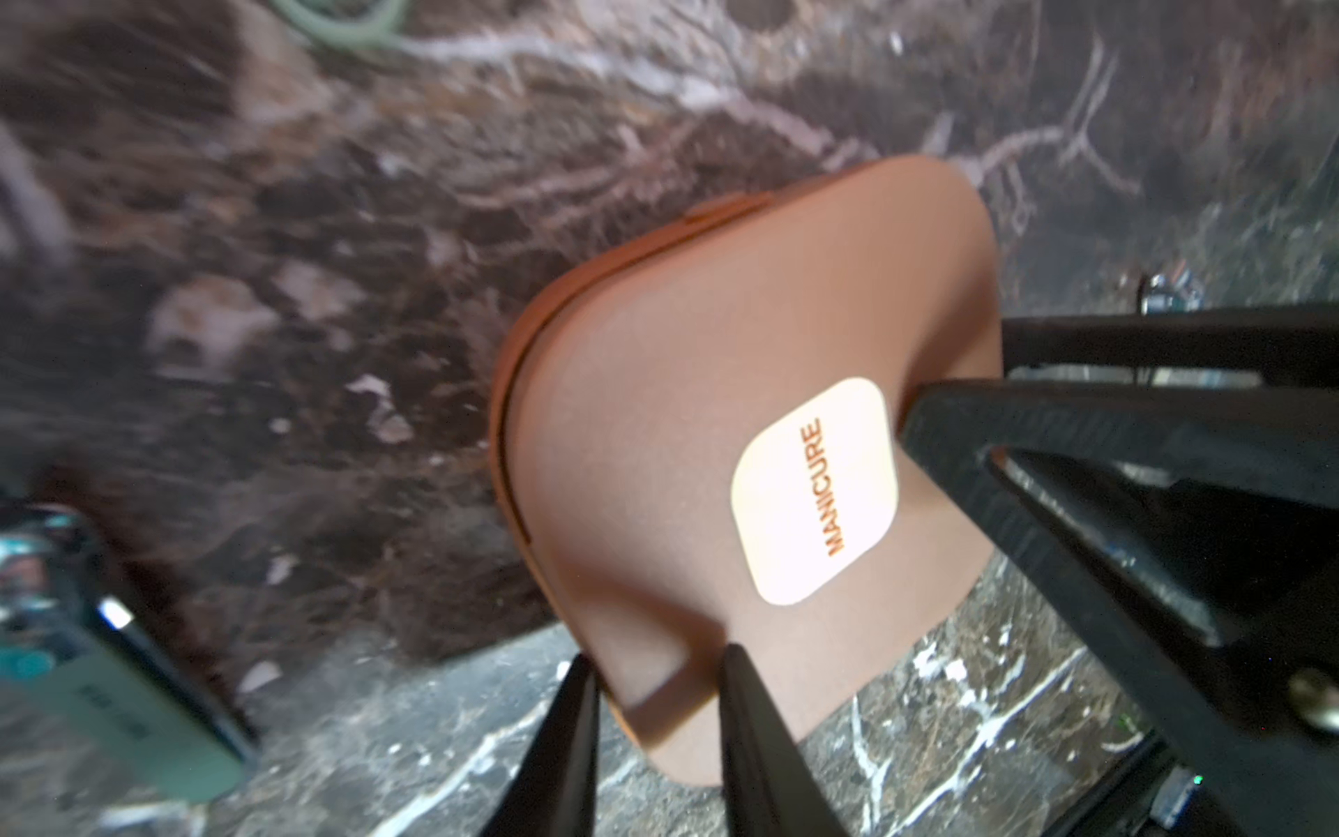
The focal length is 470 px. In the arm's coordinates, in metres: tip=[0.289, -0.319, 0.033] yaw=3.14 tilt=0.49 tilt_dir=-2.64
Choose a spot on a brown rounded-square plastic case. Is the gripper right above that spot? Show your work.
Brown rounded-square plastic case: pixel (792, 291)
Where the gripper would land: (658, 671)
Gap right in the picture ≈ 0.022 m
Gap up in the picture ≈ 0.070 m
Picture right, in the arm's axes = (cos(yaw), sin(yaw)) = (cos(3.14), sin(3.14)) = (-1.000, 0.002)
Picture up, in the arm's axes = (-sin(yaw), cos(yaw)) = (-0.002, -1.000)
Move = gap right × picture right + gap up × picture up = 0.022 × (-1.000, 0.002) + 0.070 × (-0.002, -1.000) = (-0.022, -0.070) m
New position = tip + move = (0.289, -0.319) + (-0.022, -0.070) = (0.267, -0.389) m
Length of the move = √((-0.022)² + (-0.070)²) = 0.073 m
Lined up (within 0.02 m)? 0.073 ≥ 0.02, so no
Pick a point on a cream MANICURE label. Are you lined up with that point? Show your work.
Cream MANICURE label: pixel (816, 478)
Where the gripper would land: (658, 671)
Gap right in the picture ≈ 0.032 m
Gap up in the picture ≈ 0.037 m
Picture right, in the arm's axes = (cos(yaw), sin(yaw)) = (cos(3.14), sin(3.14)) = (-1.000, 0.002)
Picture up, in the arm's axes = (-sin(yaw), cos(yaw)) = (-0.002, -1.000)
Move = gap right × picture right + gap up × picture up = 0.032 × (-1.000, 0.002) + 0.037 × (-0.002, -1.000) = (-0.032, -0.037) m
New position = tip + move = (0.289, -0.319) + (-0.032, -0.037) = (0.257, -0.356) m
Length of the move = √((-0.032)² + (-0.037)²) = 0.049 m
Lined up (within 0.02 m)? 0.049 ≥ 0.02, so no
